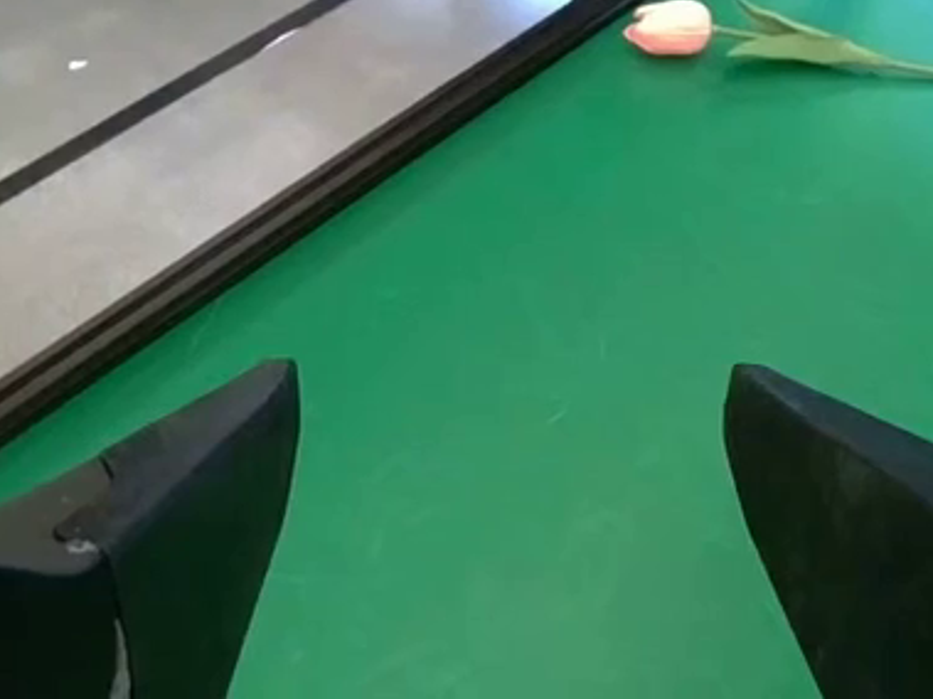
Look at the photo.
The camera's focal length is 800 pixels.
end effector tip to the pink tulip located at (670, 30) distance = 44.7 cm.
